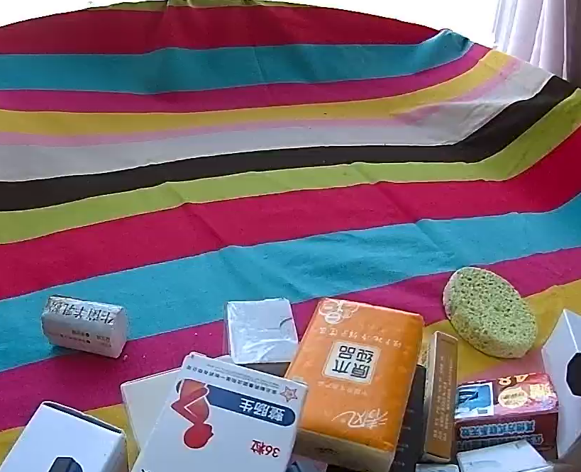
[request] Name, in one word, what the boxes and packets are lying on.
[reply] Cloth
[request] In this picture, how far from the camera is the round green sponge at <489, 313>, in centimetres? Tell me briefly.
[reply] I'd say 28.1 cm.
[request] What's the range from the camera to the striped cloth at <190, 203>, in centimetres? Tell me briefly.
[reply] 35.2 cm from the camera.
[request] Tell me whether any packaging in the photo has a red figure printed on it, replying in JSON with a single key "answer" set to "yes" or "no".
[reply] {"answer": "yes"}
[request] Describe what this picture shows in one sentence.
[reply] Various boxes and wrapped packets, including an orange pack with Chinese writing, lie with a green sponge on a brightly coloured striped cloth.
